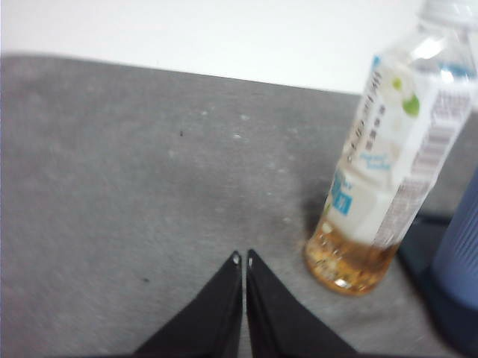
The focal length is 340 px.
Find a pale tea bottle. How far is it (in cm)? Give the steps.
Position in the image: (388, 171)
Edges: (345, 294), (445, 21)
Apparent span = √((445 − 345)² + (294 − 21)²) = 291 px
True span ≈ 19.5 cm
Depth = focal length × true span ÷ apparent span = 340 × 19.5 ÷ 291 = 22.8 cm
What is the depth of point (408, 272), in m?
0.303
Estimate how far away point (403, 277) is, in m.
0.299
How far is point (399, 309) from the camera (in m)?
0.268
